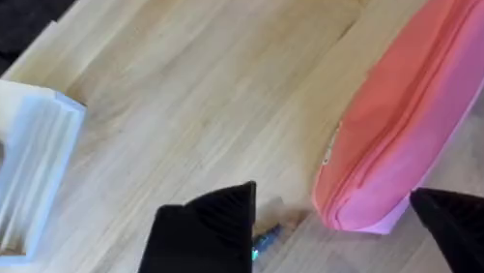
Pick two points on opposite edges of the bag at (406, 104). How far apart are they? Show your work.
Real size ≈ 8.1 cm
Endpoints: (367, 79), (451, 134)
Apparent size = √((451 − 367)² + (134 − 79)²) = 100 px
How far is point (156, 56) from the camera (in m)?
0.412
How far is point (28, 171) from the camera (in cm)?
37.6
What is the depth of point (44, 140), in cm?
38.5
